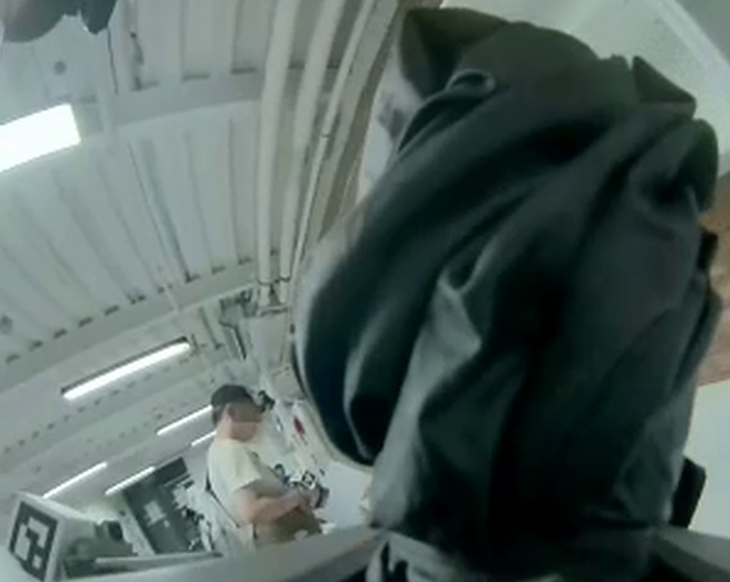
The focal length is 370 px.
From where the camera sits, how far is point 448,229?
0.266 ft

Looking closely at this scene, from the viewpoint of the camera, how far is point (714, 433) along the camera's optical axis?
1.664ft

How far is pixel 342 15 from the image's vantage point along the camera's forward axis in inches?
58.01

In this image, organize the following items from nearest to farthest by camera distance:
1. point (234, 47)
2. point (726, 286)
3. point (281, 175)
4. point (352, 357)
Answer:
point (352, 357), point (726, 286), point (234, 47), point (281, 175)

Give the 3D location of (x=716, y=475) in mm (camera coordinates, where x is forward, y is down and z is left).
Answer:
(403, 327, -596)

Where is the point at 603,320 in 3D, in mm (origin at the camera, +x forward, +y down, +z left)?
(65, 5, -48)

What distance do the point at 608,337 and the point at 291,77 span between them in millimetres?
1997

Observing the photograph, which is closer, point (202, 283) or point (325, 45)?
point (325, 45)

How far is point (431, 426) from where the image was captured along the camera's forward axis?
0.07m

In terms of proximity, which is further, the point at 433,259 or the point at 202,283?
the point at 202,283

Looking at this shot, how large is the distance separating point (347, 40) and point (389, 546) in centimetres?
191.4

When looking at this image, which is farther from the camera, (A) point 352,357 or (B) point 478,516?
(A) point 352,357

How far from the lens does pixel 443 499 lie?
7.4 cm

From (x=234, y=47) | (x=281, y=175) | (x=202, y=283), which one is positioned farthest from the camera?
(x=202, y=283)

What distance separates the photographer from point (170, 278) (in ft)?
10.69

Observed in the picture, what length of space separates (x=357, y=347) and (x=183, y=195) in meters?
2.81

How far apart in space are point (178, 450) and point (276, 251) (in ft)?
8.45

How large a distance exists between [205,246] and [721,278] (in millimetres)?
3343

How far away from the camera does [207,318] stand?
3.98 m

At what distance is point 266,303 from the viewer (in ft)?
12.04

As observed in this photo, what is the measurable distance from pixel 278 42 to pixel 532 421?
1689 millimetres

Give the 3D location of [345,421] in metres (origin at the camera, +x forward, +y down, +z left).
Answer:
(0.101, 0.035, 0.007)

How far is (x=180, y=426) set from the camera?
156.96 inches
